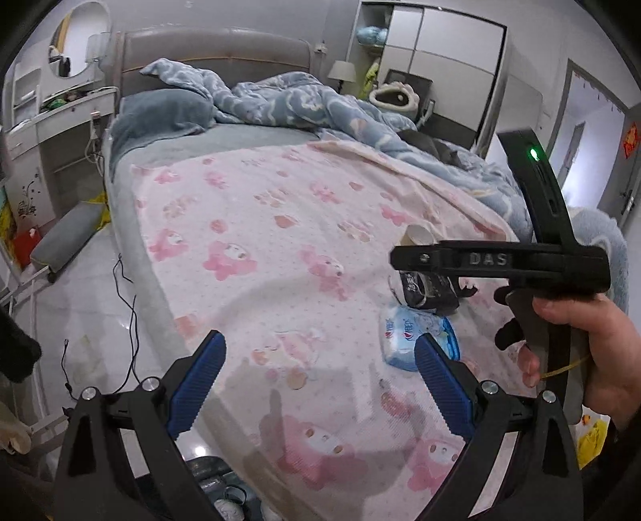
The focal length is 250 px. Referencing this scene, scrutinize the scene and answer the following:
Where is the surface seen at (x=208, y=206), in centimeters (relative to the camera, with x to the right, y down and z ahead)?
(-15.8, -8.6, 32.4)

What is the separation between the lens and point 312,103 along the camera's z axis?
0.709 m

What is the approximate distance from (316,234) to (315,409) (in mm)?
207

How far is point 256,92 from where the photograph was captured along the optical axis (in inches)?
45.03

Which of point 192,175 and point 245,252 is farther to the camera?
point 192,175

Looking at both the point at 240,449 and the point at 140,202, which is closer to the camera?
the point at 240,449

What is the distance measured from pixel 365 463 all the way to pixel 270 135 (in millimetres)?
815

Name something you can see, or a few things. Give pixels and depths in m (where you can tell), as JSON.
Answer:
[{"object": "roll", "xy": [417, 237], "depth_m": 0.311}, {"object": "blue duvet", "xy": [305, 104], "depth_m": 0.718}, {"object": "grey cushion", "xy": [64, 241]}, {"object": "dark bin", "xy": [224, 491]}, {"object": "blue pack", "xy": [413, 337]}, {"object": "black wrapper", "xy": [425, 291], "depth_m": 0.232}]

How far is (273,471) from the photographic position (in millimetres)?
126

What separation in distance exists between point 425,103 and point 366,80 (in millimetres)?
814

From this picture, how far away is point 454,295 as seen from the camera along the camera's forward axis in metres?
0.245

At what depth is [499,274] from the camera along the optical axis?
0.364ft

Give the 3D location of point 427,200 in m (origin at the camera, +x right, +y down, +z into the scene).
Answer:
(0.189, -0.112, 0.387)

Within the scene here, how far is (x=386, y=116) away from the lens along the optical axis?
1158 mm

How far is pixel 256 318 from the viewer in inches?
8.09

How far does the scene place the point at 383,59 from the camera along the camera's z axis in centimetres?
168.2

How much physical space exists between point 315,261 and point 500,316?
24.6 centimetres
